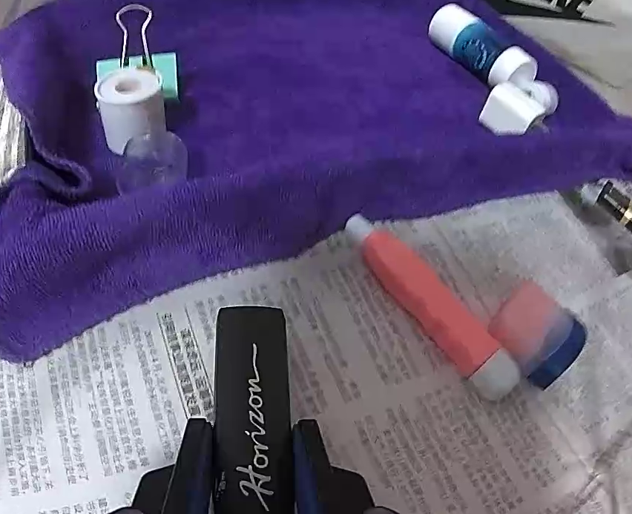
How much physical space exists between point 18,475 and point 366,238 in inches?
5.83

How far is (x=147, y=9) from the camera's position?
24.8cm

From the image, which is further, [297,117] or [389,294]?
[297,117]

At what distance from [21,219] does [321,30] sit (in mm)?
241

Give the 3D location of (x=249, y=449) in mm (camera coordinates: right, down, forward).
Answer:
(-16, 48, 106)

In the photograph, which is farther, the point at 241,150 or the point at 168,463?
the point at 241,150

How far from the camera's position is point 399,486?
0.415ft

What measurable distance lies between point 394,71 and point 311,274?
0.166 meters

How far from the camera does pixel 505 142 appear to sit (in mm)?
188

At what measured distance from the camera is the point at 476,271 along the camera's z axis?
18.7cm

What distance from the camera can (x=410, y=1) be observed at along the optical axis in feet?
1.065

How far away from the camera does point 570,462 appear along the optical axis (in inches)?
5.42

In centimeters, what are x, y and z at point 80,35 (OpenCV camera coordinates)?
(-13.6, -14.1, 22.8)

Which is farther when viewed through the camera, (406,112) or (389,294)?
(406,112)

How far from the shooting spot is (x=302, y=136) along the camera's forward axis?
8.30 inches

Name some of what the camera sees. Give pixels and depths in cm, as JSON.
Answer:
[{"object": "black lighter marked Horizon", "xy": [251, 394], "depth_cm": 11.6}, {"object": "newspaper", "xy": [79, 394], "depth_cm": 12.7}]

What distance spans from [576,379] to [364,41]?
0.793ft

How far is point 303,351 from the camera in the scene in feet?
0.498
